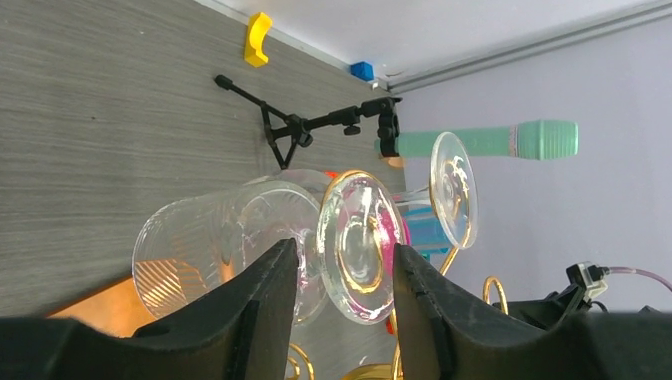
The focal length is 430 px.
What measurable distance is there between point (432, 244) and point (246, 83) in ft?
1.190

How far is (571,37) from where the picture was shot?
85.2 centimetres

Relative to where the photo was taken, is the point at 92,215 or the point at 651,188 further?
the point at 651,188

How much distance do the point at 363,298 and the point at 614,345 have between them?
12.9 cm

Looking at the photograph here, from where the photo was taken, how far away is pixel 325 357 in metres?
0.680

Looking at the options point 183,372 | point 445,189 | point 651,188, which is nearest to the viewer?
point 183,372

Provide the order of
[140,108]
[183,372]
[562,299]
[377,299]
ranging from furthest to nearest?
[562,299] > [140,108] > [377,299] > [183,372]

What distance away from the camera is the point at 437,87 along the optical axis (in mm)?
1032

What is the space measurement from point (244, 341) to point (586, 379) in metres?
0.056

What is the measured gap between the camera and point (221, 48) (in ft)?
1.946

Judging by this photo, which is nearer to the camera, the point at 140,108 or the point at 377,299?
the point at 377,299

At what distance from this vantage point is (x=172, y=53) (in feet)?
1.720

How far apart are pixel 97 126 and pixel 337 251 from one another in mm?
378

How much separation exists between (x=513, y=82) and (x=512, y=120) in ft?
0.274

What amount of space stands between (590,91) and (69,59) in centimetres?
88.9

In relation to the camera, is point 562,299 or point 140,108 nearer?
point 140,108

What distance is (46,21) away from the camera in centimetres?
40.9

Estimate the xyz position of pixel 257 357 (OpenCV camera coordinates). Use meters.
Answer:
(-0.015, 0.032, 0.083)

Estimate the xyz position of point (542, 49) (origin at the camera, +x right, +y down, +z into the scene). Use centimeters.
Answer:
(43.5, -29.6, 88.9)

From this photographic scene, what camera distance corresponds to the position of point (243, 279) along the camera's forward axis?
0.330 feet

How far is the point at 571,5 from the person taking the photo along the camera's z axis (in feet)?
2.492

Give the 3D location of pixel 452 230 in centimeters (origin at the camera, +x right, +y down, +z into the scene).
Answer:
(6.6, 2.3, 24.1)

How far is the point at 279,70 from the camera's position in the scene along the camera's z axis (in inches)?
27.28
